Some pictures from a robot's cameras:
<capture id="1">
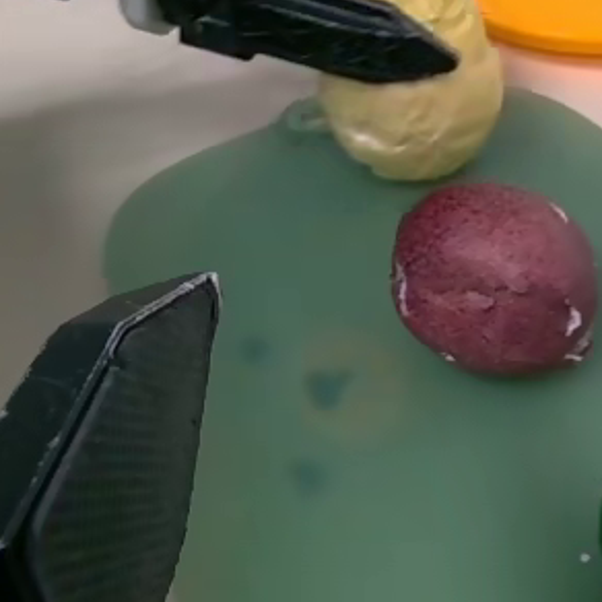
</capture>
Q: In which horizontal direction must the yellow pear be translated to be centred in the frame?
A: Left.
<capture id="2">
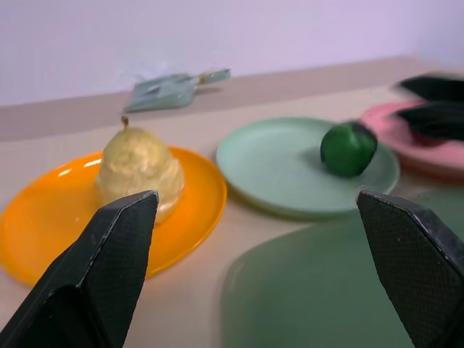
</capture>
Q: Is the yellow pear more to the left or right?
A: Left.
